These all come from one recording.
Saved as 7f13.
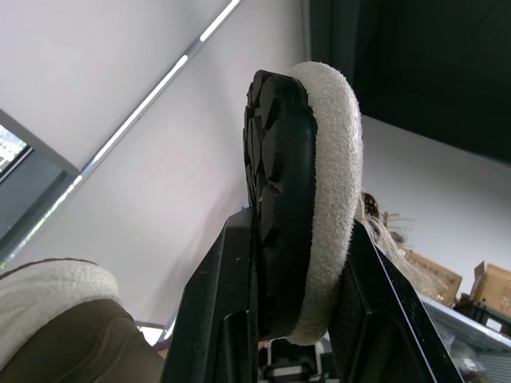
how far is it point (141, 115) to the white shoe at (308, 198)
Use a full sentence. distance from point (141, 115) to the white shoe at (308, 198) is roughly 114.9 cm
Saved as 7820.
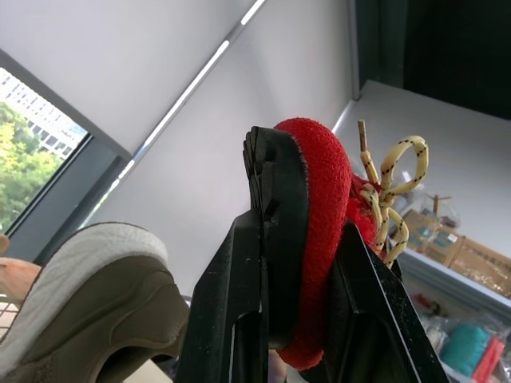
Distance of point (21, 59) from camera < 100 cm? Yes
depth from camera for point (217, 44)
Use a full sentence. The camera sees point (217, 44) at a depth of 118.9 cm.
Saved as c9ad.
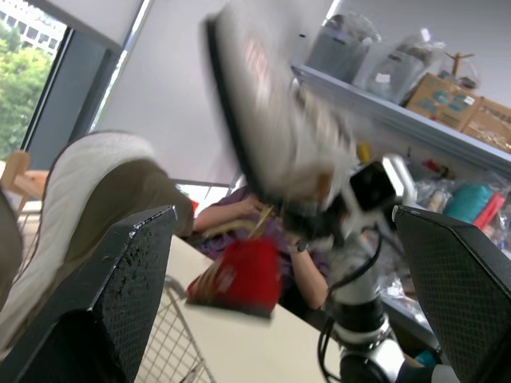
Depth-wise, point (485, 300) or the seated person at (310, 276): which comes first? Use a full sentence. Of the two, point (485, 300) and the seated person at (310, 276), the one nearest the camera is point (485, 300).
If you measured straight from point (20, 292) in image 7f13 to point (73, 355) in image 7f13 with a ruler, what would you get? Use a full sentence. The estimated distance from point (73, 355) in image 7f13 to point (20, 292) in image 7f13 is 4.6 cm.
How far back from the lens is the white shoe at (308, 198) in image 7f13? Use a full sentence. The image puts the white shoe at (308, 198) in image 7f13 at a depth of 6.6 cm.
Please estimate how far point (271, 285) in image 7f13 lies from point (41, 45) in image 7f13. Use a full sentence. The direct distance between point (271, 285) in image 7f13 and point (41, 45) in image 7f13 works out to 95.8 cm.
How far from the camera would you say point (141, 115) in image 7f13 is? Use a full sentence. The z-distance from the camera to point (141, 115) in image 7f13 is 110.2 cm.
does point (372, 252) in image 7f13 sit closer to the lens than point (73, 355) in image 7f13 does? Yes
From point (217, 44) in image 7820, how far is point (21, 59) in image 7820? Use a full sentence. Measured in 3D, the distance from point (217, 44) in image 7820 to point (21, 59) in image 7820 is 66.2 cm.
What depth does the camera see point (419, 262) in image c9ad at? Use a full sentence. The distance between the lens and point (419, 262) in image c9ad is 8.8 cm.
